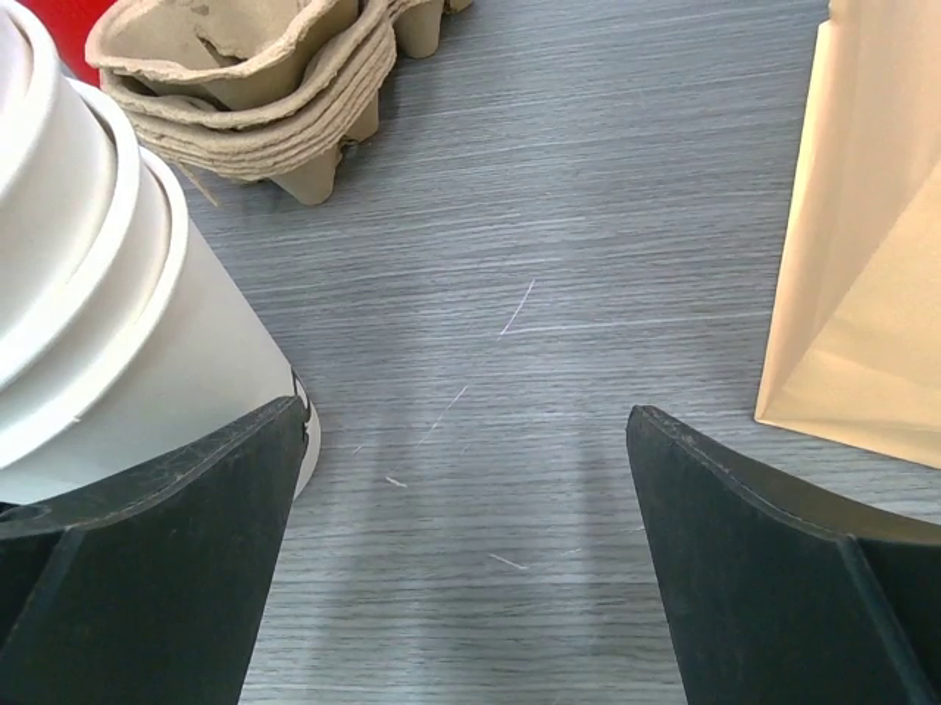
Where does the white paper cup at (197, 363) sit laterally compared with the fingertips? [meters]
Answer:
Left: 0.058 m.
